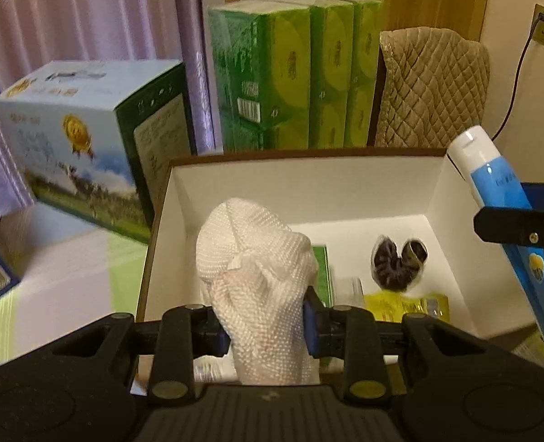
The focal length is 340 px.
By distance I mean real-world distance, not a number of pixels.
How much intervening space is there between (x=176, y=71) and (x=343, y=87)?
0.736ft

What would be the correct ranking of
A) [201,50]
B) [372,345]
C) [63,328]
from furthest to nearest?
[201,50] > [63,328] > [372,345]

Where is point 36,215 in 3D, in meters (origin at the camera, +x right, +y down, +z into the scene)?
(-0.383, -0.006, 0.456)

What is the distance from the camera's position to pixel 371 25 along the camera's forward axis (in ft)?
1.329

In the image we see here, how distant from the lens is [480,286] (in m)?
0.325

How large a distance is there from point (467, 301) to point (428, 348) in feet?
1.129

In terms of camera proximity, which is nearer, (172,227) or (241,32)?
(241,32)

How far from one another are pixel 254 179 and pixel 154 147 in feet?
0.390

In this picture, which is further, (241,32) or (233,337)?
(241,32)

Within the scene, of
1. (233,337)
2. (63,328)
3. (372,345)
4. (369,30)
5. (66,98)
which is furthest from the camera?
(369,30)

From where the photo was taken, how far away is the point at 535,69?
1.797 ft

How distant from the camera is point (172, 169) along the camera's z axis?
1.192ft

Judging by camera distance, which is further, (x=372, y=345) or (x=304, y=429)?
(x=372, y=345)

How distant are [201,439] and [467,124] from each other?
0.889 meters

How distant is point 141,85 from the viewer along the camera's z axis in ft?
1.005

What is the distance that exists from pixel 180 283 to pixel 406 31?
571 mm

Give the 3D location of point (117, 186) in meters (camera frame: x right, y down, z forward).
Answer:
(-0.174, -0.038, 0.354)

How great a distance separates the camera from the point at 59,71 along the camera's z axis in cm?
36.9

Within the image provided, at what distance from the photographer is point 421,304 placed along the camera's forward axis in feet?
1.135

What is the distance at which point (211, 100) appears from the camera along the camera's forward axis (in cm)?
127.9

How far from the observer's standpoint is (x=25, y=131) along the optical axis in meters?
0.355

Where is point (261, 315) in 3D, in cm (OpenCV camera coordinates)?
(-0.4, 3.1, 10.9)

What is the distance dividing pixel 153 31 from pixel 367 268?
3.676 feet
